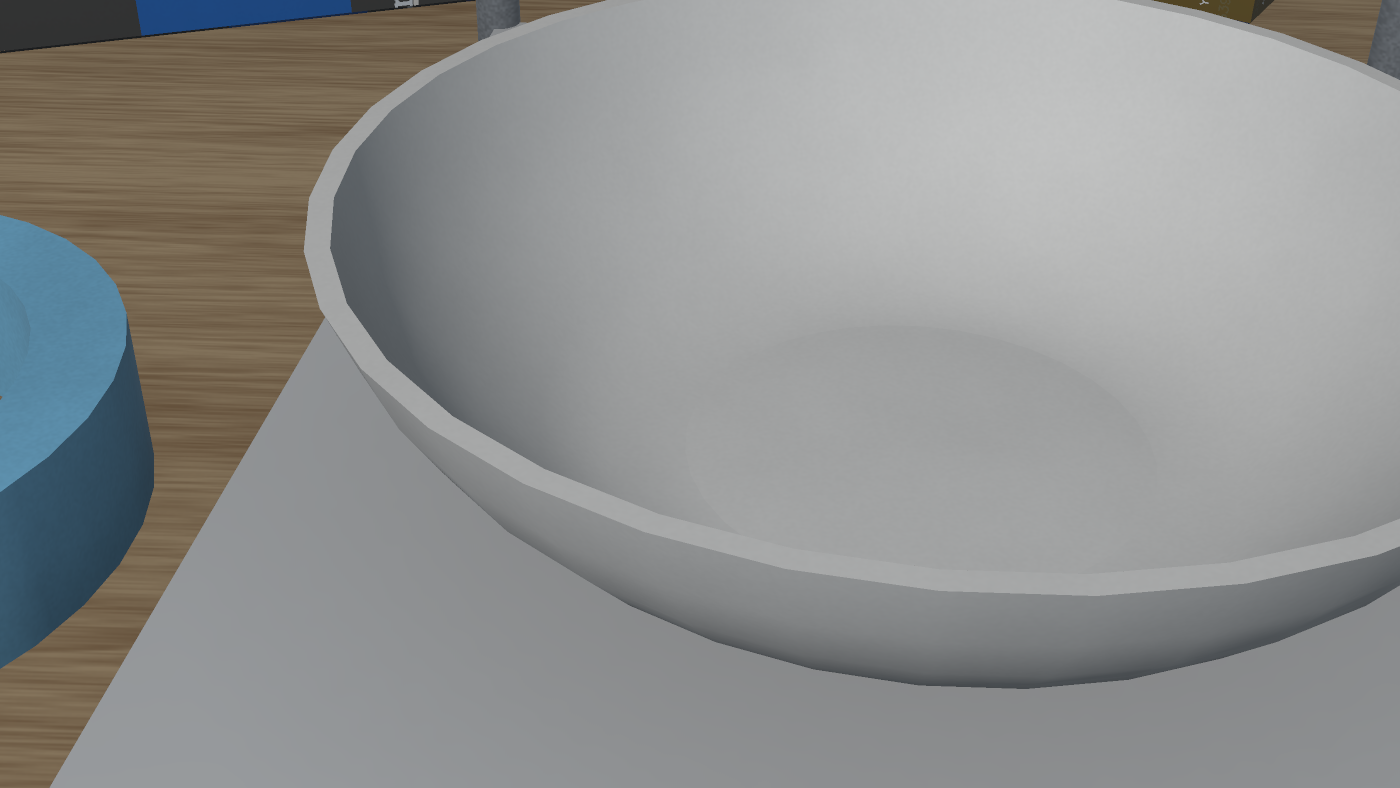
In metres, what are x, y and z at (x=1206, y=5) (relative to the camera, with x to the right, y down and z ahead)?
(0.119, -0.091, 0.410)

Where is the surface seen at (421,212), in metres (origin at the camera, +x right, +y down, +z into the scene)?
(-0.038, -0.024, 0.235)

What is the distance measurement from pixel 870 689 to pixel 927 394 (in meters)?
0.058

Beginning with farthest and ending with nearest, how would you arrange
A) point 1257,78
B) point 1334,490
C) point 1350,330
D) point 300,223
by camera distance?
point 300,223 > point 1257,78 > point 1350,330 > point 1334,490

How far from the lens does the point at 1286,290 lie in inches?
9.84

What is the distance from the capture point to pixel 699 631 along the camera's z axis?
7.03 inches

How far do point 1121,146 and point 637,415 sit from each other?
9.0 cm

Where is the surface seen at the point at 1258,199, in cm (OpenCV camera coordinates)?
(8.3, -2.9, 25.9)

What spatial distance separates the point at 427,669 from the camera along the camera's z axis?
20.5 cm

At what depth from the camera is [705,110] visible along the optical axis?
0.276 m

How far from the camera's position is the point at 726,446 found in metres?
0.237

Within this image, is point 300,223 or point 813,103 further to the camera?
point 300,223

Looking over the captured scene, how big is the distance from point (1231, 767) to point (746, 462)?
74 mm

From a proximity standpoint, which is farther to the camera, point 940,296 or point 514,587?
point 940,296

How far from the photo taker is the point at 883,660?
0.550 ft

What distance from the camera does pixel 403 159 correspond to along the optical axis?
0.235 metres

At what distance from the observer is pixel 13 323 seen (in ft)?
0.841

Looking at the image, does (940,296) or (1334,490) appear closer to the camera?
(1334,490)

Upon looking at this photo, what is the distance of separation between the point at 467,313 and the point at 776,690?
0.224 ft

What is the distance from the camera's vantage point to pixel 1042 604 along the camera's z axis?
15.3 centimetres

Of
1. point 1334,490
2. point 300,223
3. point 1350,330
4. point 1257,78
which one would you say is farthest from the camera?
point 300,223

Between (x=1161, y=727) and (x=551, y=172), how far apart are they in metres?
0.120

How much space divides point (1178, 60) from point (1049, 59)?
20 mm
